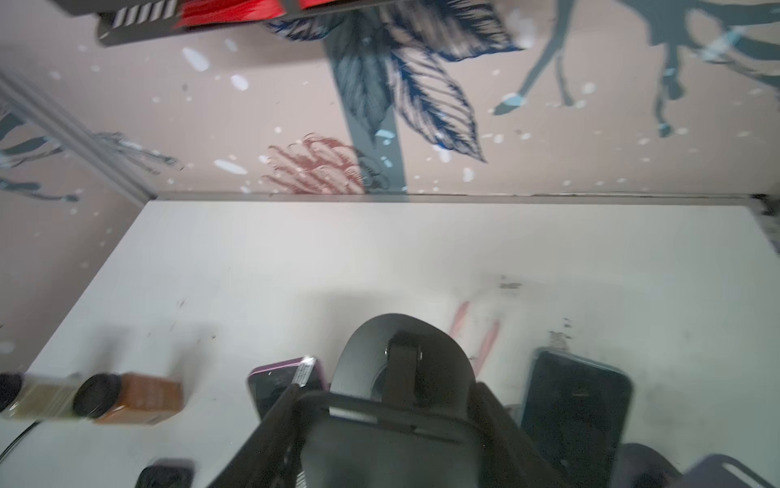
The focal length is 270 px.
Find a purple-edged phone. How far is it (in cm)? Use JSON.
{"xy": [269, 380], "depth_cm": 25.4}
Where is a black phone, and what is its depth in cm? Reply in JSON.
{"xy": [578, 397], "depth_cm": 21.6}
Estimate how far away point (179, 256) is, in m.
0.528
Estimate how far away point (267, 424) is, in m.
0.072
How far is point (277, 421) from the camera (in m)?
0.073
